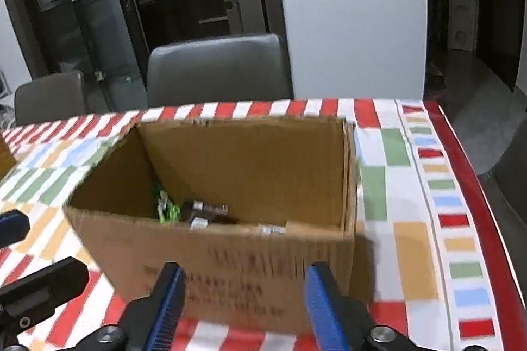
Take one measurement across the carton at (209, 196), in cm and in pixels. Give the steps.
True size: about 19.6 cm
Edges: (209, 320), (210, 119)
Size in the image = sqrt((210 - 209)^2 + (320 - 119)^2) = 201 px
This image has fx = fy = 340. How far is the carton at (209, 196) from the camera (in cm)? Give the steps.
Depth = focal length * true size / size in the image = 340 * 19.6 / 201 = 33.2 cm
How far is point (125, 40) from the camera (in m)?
1.595
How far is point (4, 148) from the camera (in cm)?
64.7
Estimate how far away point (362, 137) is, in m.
0.523
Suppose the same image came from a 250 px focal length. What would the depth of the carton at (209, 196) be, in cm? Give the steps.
Depth = focal length * true size / size in the image = 250 * 19.6 / 201 = 24.4 cm
